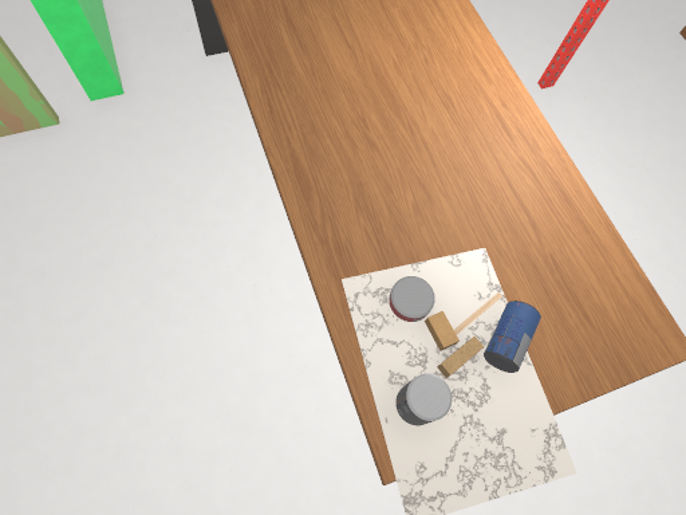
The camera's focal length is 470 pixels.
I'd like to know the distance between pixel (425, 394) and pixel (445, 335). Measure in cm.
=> approximately 15.7 cm
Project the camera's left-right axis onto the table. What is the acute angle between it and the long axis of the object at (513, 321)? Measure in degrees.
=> approximately 59 degrees
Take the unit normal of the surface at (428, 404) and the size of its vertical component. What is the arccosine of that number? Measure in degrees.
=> approximately 0 degrees
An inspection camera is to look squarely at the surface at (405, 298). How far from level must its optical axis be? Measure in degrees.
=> approximately 90 degrees
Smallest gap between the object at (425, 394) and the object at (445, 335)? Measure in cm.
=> approximately 7.4 cm
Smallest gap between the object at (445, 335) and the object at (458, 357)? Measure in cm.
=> approximately 1.0 cm
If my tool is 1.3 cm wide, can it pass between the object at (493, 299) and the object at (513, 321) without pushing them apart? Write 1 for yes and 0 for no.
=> 1
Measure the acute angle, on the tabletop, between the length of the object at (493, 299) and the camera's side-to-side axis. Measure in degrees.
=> approximately 38 degrees
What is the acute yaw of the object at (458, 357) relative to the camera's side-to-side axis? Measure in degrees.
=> approximately 38 degrees
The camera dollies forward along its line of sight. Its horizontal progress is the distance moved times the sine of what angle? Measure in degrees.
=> approximately 24 degrees
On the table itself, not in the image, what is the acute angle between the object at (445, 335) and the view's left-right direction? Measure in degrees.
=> approximately 65 degrees
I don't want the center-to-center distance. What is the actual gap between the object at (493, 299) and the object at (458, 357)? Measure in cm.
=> approximately 2.2 cm
